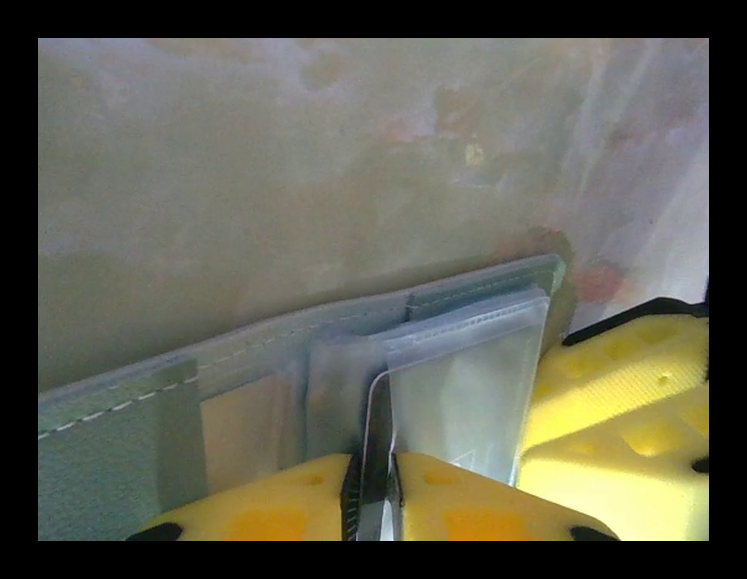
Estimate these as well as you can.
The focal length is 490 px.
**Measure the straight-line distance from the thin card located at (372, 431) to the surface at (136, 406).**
Around 4.3 centimetres.

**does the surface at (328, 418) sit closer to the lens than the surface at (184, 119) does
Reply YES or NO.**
NO.

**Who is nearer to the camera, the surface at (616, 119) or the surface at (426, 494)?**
The surface at (426, 494).

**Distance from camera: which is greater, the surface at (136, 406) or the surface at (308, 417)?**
The surface at (308, 417).

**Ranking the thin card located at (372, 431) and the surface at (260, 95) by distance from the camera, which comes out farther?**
The thin card located at (372, 431).

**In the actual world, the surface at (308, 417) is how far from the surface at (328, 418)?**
Around 0.4 centimetres.

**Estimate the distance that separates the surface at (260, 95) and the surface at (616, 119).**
Around 11.1 centimetres.

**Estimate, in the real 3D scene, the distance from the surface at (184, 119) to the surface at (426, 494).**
Around 6.2 centimetres.

